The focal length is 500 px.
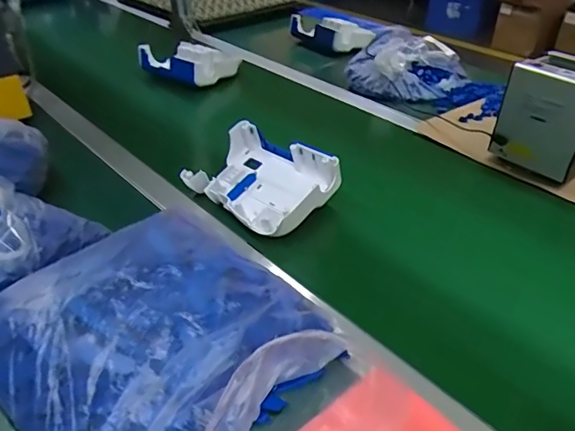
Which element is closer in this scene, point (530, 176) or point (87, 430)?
point (87, 430)

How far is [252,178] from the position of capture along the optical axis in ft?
2.279

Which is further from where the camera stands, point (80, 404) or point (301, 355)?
point (301, 355)

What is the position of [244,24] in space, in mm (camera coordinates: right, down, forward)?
(-115, -514, 1359)

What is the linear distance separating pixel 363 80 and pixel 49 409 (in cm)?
79.9

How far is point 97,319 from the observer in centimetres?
44.1

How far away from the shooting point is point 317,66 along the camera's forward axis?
3.873 ft

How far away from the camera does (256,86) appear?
1.082 metres

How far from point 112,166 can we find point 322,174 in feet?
1.267

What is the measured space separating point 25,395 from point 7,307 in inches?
3.35

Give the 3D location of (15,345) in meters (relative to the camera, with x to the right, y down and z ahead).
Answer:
(-0.227, 0.108, 0.421)

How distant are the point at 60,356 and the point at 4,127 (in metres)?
0.346

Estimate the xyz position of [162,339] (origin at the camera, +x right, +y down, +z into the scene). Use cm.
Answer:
(-10.7, 10.7, 43.1)

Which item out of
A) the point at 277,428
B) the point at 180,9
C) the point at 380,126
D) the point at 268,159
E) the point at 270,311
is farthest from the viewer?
the point at 180,9

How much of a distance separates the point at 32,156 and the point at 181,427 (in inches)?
17.78

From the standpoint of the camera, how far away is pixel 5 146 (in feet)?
2.012

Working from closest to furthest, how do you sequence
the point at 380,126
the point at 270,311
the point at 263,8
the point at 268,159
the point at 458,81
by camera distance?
the point at 270,311 < the point at 268,159 < the point at 458,81 < the point at 380,126 < the point at 263,8

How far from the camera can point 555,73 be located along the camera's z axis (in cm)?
67.3

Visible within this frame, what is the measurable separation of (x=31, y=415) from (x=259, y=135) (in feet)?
1.527

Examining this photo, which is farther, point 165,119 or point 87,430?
point 165,119

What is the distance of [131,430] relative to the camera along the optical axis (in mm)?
374

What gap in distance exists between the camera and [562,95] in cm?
66.6

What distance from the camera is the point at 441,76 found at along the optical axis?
3.255ft
